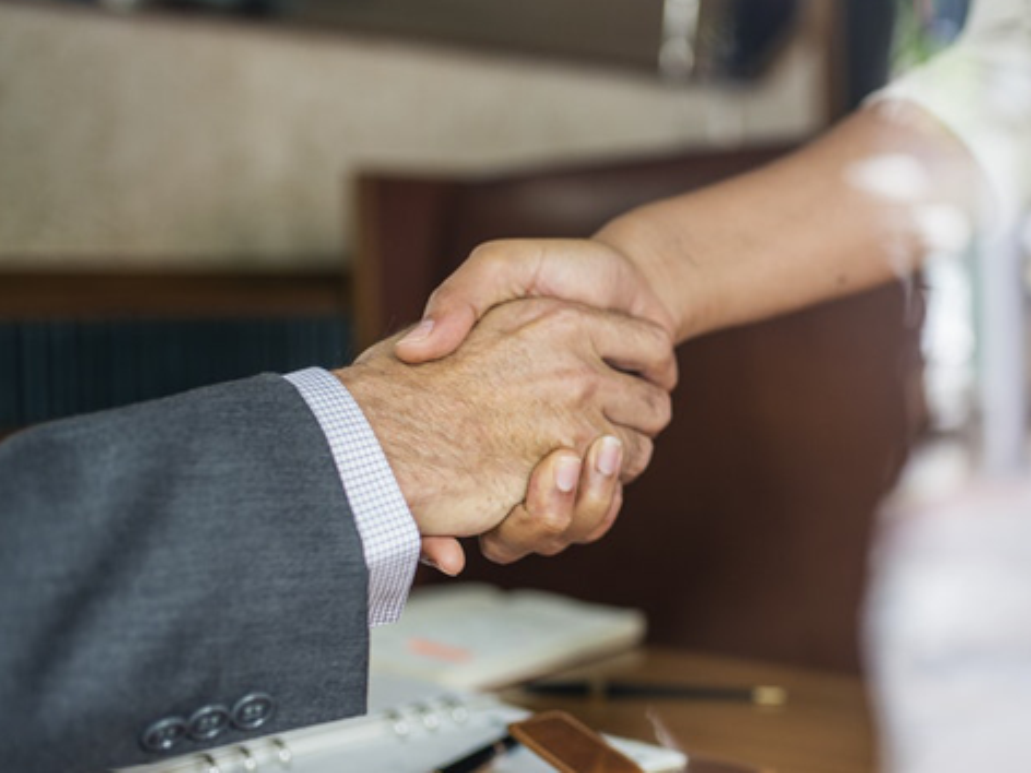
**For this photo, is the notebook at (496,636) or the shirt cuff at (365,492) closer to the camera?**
shirt cuff

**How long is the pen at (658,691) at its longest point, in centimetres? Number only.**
13.0

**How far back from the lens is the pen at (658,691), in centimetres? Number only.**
107.6

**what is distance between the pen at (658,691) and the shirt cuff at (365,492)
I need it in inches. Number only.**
12.0

